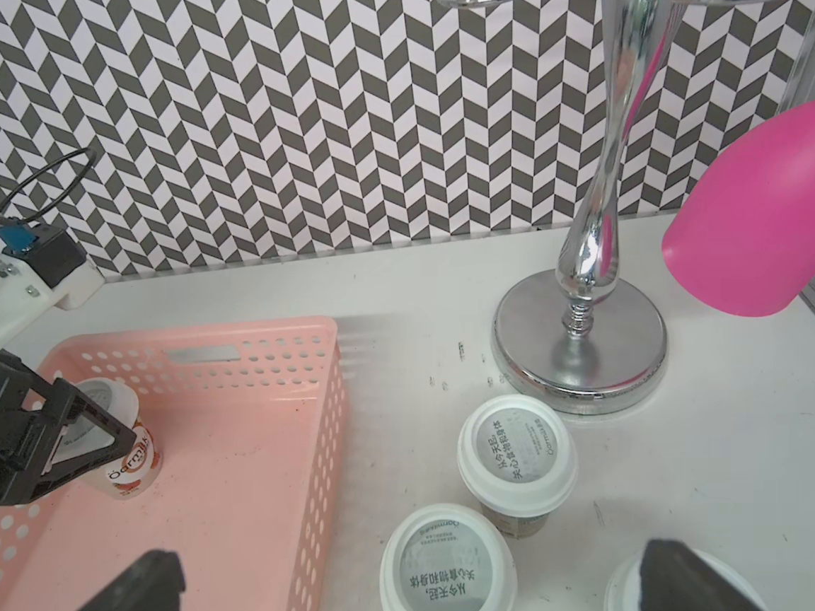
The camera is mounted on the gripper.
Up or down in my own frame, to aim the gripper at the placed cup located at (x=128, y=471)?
down
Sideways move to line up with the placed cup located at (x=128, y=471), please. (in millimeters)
left: 201 millimeters
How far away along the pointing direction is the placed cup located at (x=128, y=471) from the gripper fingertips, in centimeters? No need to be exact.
21 centimeters
